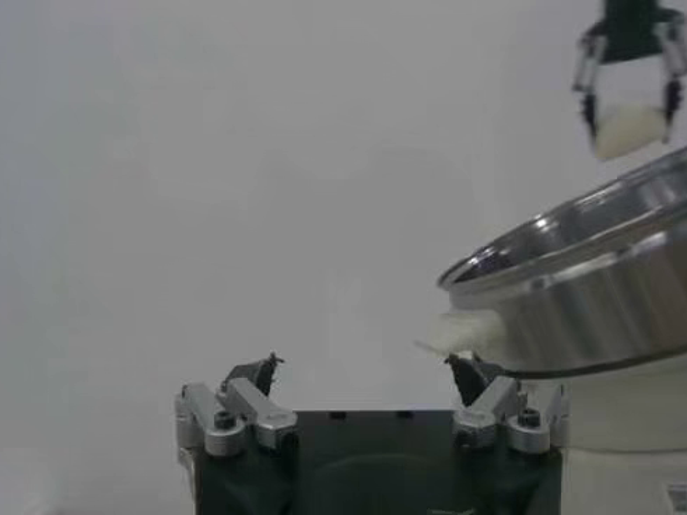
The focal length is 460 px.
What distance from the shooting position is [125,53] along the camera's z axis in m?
0.629

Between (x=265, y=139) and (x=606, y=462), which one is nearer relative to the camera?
(x=606, y=462)

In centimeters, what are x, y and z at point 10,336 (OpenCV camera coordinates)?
(-45.5, 10.8, 61.8)

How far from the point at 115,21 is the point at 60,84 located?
0.114 m

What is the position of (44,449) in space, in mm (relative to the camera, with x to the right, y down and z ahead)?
(-415, 266, 626)

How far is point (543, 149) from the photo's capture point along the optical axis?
69.7 centimetres

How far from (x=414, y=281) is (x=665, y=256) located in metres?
0.454

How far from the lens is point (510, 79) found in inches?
27.35

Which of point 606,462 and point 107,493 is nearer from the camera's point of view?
point 606,462

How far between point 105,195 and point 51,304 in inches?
6.58

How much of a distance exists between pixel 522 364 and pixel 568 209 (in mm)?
245

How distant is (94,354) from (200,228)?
0.746 ft

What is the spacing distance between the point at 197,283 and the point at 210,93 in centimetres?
26.7

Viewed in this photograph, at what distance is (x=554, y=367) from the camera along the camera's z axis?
28.0 centimetres

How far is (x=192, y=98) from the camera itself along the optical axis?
64.0 cm

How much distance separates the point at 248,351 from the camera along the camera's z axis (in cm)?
65.3

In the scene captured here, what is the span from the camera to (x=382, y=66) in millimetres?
672

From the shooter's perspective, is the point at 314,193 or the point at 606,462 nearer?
the point at 606,462

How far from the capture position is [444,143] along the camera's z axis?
0.682m

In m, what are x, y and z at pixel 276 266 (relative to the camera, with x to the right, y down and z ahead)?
(-0.096, 0.013, 0.655)

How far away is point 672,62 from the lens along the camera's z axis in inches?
16.98
